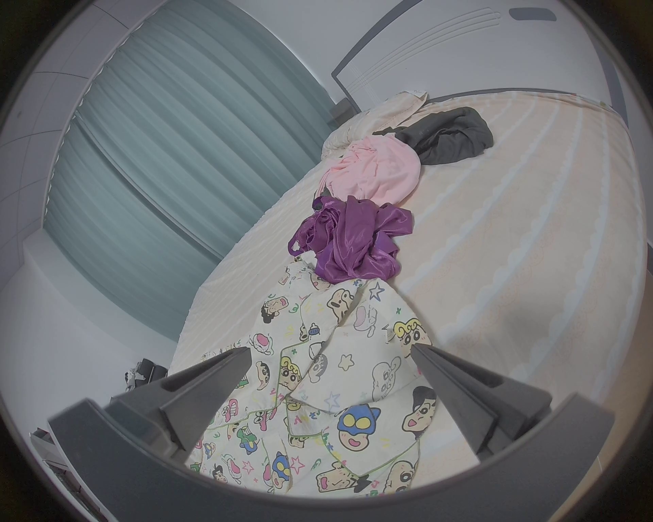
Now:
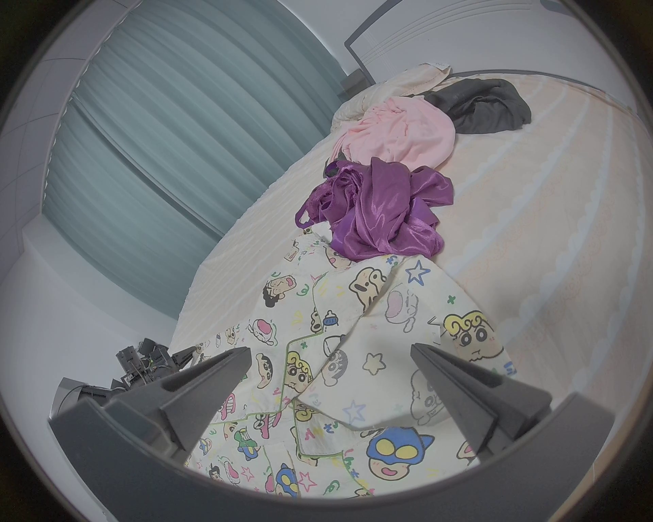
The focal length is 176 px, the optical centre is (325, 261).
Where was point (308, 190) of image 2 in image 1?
[299, 220]
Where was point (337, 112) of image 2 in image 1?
[326, 141]
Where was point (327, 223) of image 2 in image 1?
[312, 252]
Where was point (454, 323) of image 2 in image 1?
[400, 328]
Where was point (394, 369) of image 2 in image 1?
[360, 365]
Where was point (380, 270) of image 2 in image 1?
[348, 291]
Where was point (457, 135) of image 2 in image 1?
[424, 167]
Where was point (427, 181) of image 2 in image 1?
[388, 217]
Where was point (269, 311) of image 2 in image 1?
[266, 327]
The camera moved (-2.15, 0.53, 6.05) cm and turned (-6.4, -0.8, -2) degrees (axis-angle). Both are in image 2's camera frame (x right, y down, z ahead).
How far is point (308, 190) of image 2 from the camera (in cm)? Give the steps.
In image 1: (299, 220)
Lens distortion: small
Without the rotation = (299, 220) rotated by (6.4, 0.8, 2) degrees = (303, 198)
Shift in y = 198 − 190 = 8 px, too small to triangulate
Depth by eye ≈ 53.0 cm
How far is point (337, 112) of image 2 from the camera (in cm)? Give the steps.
In image 1: (326, 141)
Lens distortion: too large to triangulate
Depth by eye ≈ 89.3 cm
